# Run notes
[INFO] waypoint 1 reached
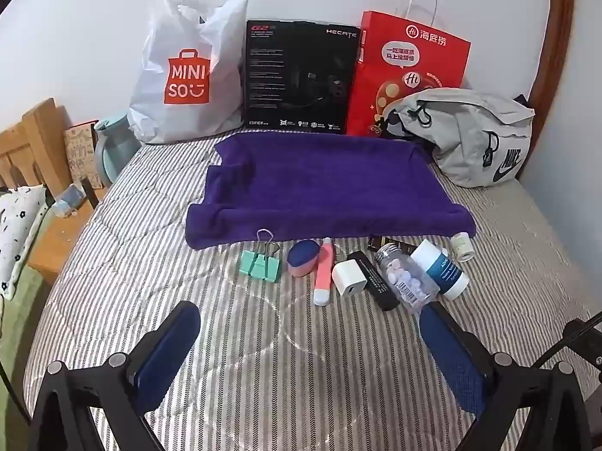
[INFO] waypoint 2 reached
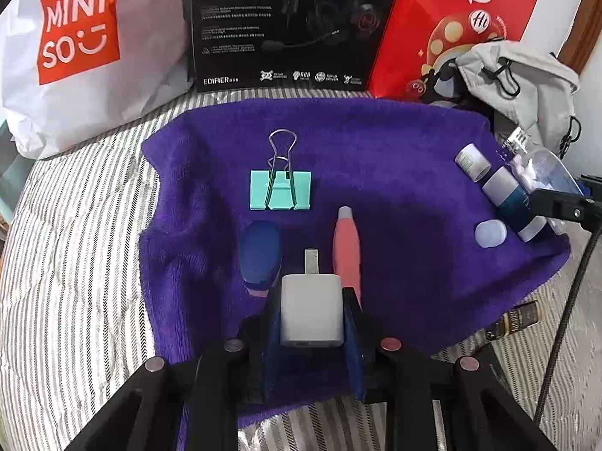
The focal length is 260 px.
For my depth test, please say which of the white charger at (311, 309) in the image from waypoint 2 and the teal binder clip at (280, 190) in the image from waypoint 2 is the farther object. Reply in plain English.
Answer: Of the pair the white charger at (311, 309) in the image from waypoint 2 and the teal binder clip at (280, 190) in the image from waypoint 2, the one farther out is the teal binder clip.
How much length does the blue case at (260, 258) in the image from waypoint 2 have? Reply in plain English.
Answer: At its longest, the blue case at (260, 258) in the image from waypoint 2 measures roughly 0.037 meters.
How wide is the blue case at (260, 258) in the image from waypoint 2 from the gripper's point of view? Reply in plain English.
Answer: Measured across, the blue case at (260, 258) in the image from waypoint 2 comes to 0.021 meters.
